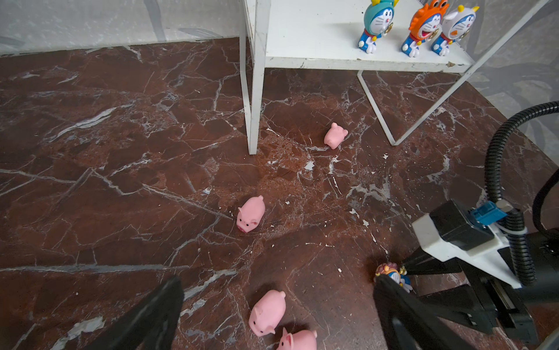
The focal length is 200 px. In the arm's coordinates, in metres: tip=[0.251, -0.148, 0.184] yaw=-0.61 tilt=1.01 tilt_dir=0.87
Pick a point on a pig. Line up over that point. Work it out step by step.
Pig: pixel (268, 310)
Spot straight below the gripper: (255, 295)
Offset right in the picture ≈ 0.014 m
Offset up in the picture ≈ -0.015 m
Picture right, in the arm's axes = (cos(yaw), sin(yaw)) = (cos(-0.61), sin(-0.61)) = (0.820, -0.573)
Picture up, in the arm's axes = (-sin(yaw), cos(yaw)) = (0.573, 0.820)
Move = offset right * picture right + offset up * picture up = 0.014 * (0.820, -0.573) + (-0.015) * (0.573, 0.820) = (0.003, -0.020) m
Goal = tip + move = (0.251, -0.148) + (0.003, -0.020) = (0.254, -0.168) m
Distance to move = sqrt(0.003^2 + (-0.020)^2) = 0.02022 m
Already lined up (within 0.02 m)? 0.02022 >= 0.02, so no
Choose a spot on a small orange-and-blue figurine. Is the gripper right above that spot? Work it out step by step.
Small orange-and-blue figurine: pixel (426, 21)
Spot straight below the gripper: (255, 295)
Offset right in the picture ≈ 0.158 m
Offset up in the picture ≈ 0.233 m
Picture right, in the arm's axes = (cos(yaw), sin(yaw)) = (cos(-0.61), sin(-0.61)) = (0.820, -0.573)
Picture up, in the arm's axes = (-sin(yaw), cos(yaw)) = (0.573, 0.820)
Move = offset right * picture right + offset up * picture up = 0.158 * (0.820, -0.573) + 0.233 * (0.573, 0.820) = (0.263, 0.101) m
Goal = tip + move = (0.251, -0.148) + (0.263, 0.101) = (0.514, -0.047) m
Distance to move = sqrt(0.263^2 + 0.101^2) = 0.282 m
Lined up (within 0.02 m)? 0.282 >= 0.02, so no
